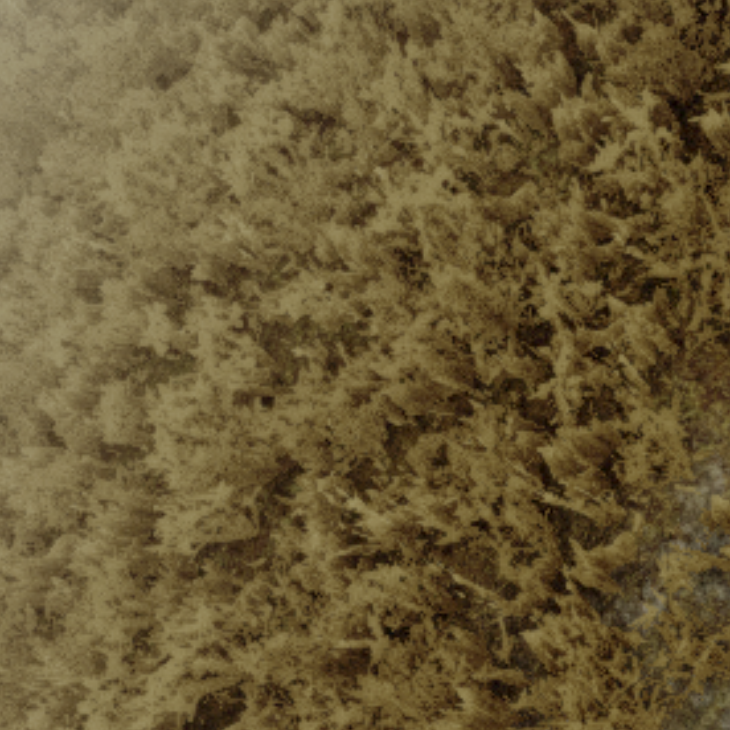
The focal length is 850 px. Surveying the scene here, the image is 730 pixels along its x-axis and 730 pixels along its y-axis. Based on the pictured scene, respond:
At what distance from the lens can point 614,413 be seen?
395 cm

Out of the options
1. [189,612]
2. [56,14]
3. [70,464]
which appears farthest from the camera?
[56,14]

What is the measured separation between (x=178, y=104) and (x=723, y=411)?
192 inches

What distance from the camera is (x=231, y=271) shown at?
6.12 m

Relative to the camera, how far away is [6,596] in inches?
228

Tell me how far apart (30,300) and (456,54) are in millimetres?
3906

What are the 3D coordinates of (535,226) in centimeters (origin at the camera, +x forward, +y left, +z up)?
(447, -94, 77)

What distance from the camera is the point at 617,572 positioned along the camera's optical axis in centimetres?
371

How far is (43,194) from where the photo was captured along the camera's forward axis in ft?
25.5

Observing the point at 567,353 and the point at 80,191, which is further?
the point at 80,191

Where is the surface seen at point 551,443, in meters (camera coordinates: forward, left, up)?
(4.20, -0.94, -0.37)

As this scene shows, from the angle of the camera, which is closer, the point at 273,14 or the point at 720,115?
the point at 720,115

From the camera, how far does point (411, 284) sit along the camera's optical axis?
200 inches

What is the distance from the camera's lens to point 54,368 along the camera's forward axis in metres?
6.55

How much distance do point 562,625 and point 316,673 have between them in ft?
4.19

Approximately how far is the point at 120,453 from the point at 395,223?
90.6 inches

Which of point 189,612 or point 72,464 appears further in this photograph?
point 72,464

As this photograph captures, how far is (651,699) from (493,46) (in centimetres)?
361

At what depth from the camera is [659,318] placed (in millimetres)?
3994

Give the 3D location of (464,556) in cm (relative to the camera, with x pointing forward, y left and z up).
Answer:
(428, -51, -92)

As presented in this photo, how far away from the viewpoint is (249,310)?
5536mm

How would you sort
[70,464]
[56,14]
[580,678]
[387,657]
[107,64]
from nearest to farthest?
[580,678]
[387,657]
[70,464]
[107,64]
[56,14]

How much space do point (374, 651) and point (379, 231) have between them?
216 centimetres
